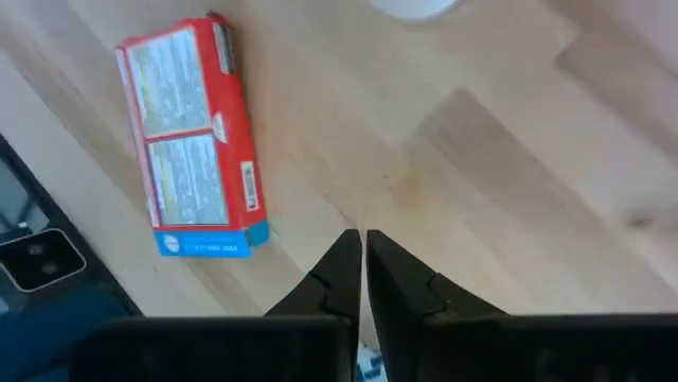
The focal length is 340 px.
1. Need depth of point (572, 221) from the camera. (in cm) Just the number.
15.0
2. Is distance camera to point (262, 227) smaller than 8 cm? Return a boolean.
false
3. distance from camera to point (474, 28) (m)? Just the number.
0.149
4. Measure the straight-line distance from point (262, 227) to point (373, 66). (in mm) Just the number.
111
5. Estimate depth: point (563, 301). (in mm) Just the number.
158
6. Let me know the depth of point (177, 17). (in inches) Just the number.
8.0
